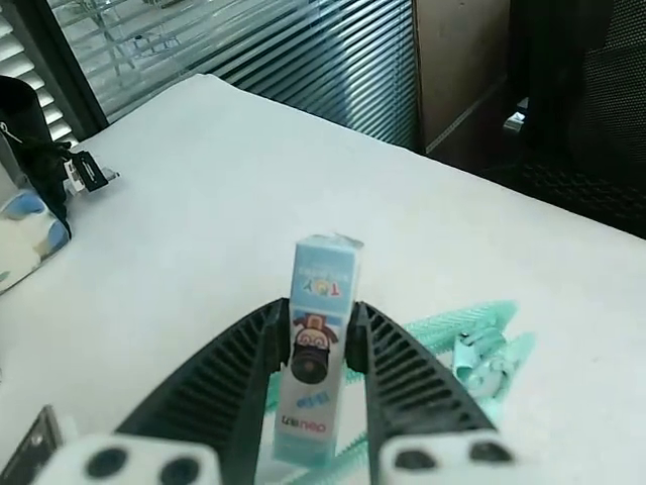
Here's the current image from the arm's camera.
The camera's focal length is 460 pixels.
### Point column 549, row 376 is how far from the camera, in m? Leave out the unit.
0.335

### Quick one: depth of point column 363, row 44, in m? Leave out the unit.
0.941

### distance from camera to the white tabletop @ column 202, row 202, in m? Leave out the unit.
0.495

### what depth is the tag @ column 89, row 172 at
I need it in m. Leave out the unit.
0.461

